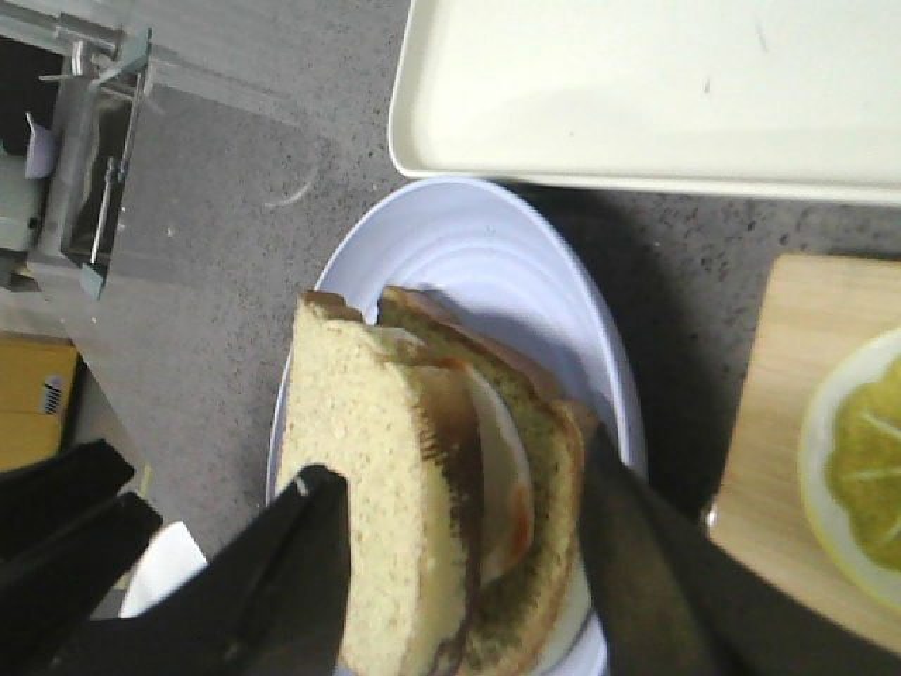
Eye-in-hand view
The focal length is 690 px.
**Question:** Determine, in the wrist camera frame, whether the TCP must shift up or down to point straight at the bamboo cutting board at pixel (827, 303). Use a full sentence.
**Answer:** Going by the hand-eye camera, the hand must shift toward the bamboo cutting board up.

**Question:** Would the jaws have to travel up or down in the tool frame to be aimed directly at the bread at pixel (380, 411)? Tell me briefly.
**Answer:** The gripper should go down.

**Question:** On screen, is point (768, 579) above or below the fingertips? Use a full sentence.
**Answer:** Point (768, 579) appears below the fingertips in the photo.

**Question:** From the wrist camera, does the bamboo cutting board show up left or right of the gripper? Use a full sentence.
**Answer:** The bamboo cutting board is positioned to the gripper's right.

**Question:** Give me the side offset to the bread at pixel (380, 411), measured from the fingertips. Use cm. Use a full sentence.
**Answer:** The off-center distance of the bread at pixel (380, 411) from the gripper centerline is 2.3 cm left.

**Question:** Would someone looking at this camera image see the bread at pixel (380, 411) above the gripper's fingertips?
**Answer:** Yes.

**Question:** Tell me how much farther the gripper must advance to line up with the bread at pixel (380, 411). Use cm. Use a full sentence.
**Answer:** Depth-wise, along the approach, the bread at pixel (380, 411) lies in front of the fingers by 8.1 cm.

